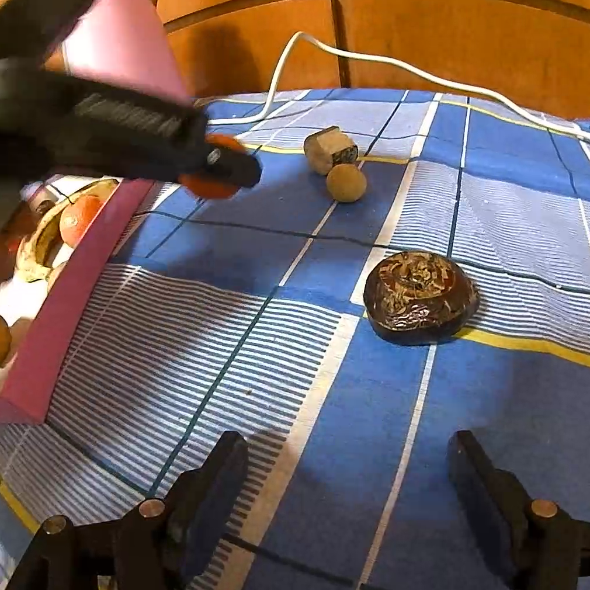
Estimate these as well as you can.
How wide is the dark brown wrinkled fruit near (420, 296), so I know how far to open the claw? [millimeters] No need to be exact. Leave out the unit. 47
Between the small tan round fruit near (346, 180) and the dark brown wrinkled fruit near (420, 296), which is nearer the lens? dark brown wrinkled fruit
How far is the small tan round fruit near (346, 180) to the dark brown wrinkled fruit near (420, 296)? [millimeters] No need to be exact. Leave out the unit. 111
